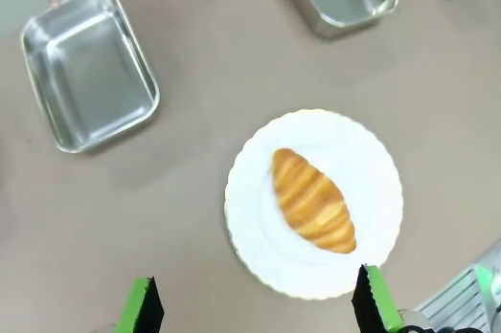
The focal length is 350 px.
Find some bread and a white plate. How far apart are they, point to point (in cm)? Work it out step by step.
Bread: at (311, 203), depth ≈ 36.7 cm
White plate: at (301, 270), depth ≈ 39.9 cm
Difference in the image plane ≈ 8.1 cm
Depth difference = 39.9 − 36.7 = 3.2 cm
Straight-line distance = √(difference in the image plane² + depth difference²) = √(8.1² + 3.2²) = 8.7 cm
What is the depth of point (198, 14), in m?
0.407
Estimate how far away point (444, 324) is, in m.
0.576
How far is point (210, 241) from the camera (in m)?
0.403
